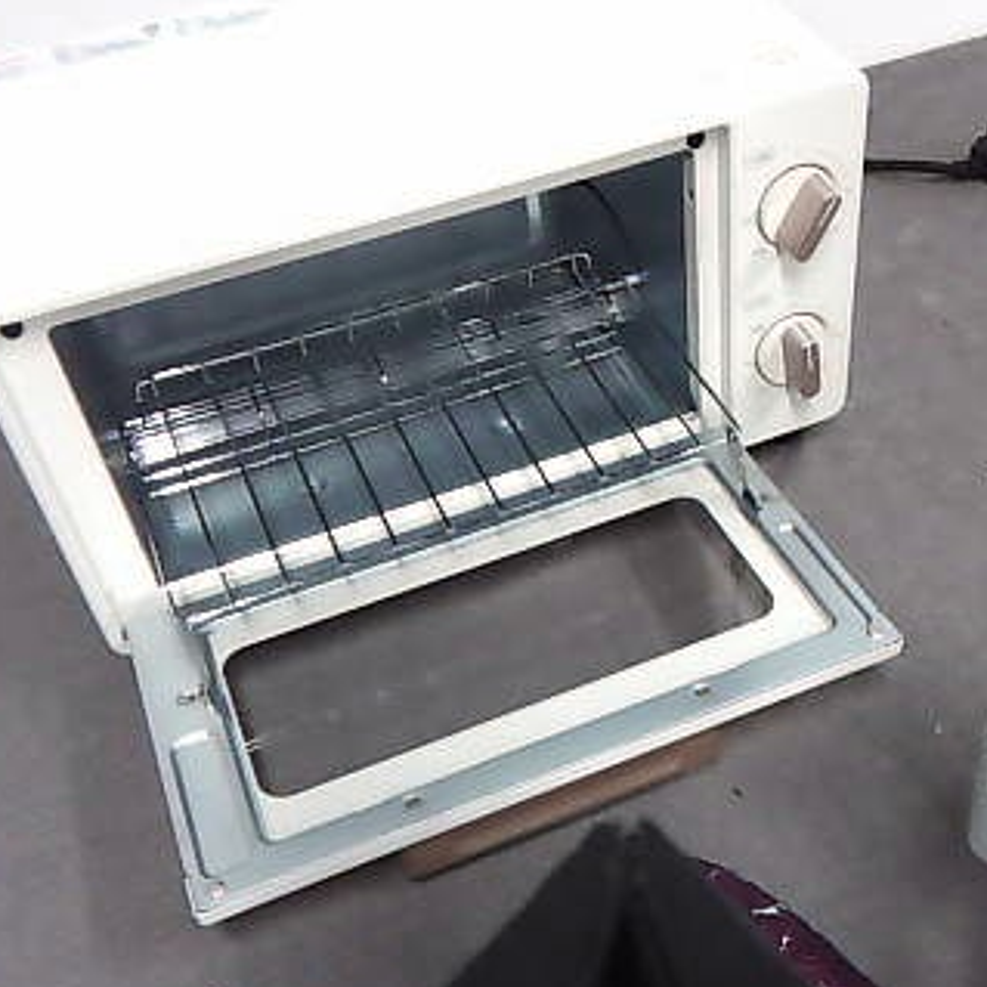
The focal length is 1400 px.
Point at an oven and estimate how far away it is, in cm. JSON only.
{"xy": [397, 292], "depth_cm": 75.1}
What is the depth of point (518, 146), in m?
0.541
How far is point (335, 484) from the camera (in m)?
0.663
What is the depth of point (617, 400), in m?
0.696
